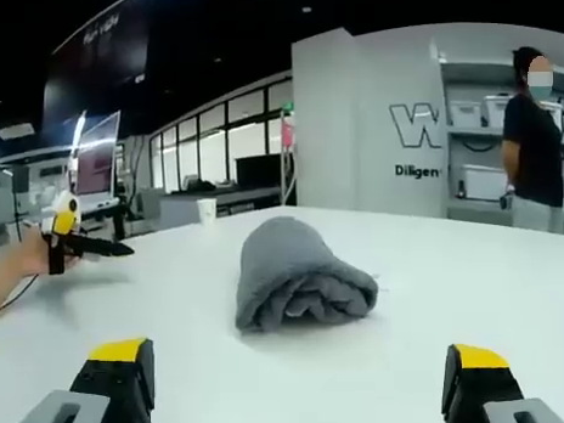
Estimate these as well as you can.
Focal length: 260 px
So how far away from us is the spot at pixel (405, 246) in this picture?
1.7 feet
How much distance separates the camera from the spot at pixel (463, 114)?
5.1 feet
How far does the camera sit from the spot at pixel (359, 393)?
0.5 feet
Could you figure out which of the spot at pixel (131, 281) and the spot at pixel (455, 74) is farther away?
the spot at pixel (455, 74)
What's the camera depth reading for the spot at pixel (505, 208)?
4.4 feet
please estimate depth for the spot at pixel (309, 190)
9.6 feet
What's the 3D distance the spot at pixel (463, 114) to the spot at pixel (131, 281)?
7.4 feet
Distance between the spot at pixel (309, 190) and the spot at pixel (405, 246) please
8.0 feet
